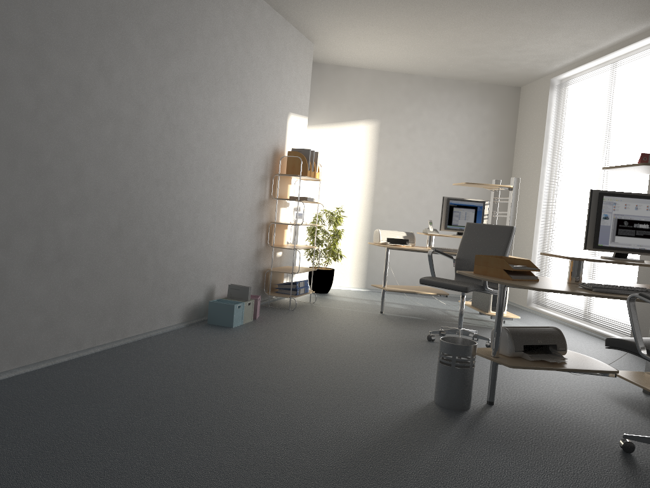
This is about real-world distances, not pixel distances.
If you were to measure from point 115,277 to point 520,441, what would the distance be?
269 centimetres

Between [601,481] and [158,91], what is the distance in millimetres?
3560

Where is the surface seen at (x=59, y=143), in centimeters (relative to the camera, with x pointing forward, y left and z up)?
(324, 152, 58)

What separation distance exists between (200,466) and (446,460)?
3.43ft

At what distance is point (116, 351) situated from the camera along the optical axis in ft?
12.1

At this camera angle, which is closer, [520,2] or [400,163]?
[520,2]

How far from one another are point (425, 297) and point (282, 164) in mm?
2781

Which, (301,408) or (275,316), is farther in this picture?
(275,316)

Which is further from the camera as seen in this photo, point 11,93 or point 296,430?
point 11,93

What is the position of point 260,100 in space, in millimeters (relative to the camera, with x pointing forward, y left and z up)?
(5523, 632, 1404)

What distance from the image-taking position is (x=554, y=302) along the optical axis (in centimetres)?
691

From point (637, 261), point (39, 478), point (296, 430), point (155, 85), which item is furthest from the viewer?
point (155, 85)

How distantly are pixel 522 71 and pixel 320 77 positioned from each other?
256 centimetres

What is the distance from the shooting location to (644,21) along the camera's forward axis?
16.8 feet

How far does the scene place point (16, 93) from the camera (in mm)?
2937

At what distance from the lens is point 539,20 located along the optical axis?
17.4 ft

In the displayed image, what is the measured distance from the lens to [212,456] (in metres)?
2.30

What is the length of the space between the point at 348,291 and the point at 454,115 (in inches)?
111

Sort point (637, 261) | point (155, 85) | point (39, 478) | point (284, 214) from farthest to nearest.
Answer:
1. point (284, 214)
2. point (155, 85)
3. point (637, 261)
4. point (39, 478)

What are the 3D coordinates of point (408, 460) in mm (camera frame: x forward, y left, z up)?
(2414, -358, -929)

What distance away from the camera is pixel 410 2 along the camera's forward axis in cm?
513

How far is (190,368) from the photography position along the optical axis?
348 cm

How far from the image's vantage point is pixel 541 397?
350 centimetres
